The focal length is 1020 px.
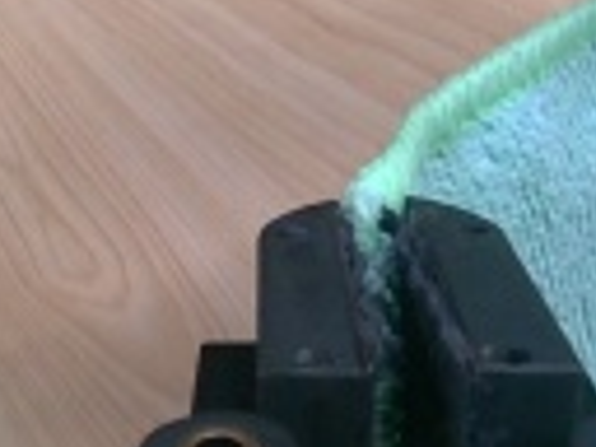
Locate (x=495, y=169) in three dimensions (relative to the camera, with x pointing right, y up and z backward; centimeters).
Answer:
(2.5, 0.7, -13.1)

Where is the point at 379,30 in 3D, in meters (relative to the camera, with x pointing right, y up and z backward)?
(0.026, 0.062, -0.325)

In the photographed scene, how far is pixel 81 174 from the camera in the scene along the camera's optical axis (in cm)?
29.0

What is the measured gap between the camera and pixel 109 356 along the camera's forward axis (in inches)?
9.37

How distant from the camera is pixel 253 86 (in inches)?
12.25

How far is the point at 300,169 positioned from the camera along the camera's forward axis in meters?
0.279

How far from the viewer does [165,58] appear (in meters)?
0.330

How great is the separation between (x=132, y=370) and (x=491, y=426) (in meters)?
0.169

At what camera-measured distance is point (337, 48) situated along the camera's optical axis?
12.63 inches

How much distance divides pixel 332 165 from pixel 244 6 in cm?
9.3

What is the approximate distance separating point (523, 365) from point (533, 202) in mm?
61

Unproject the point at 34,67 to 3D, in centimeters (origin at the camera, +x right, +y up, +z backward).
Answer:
(-8.7, 5.2, -33.5)

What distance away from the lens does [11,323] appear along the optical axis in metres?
0.250

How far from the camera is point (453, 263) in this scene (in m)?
0.090

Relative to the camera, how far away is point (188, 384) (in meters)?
0.228
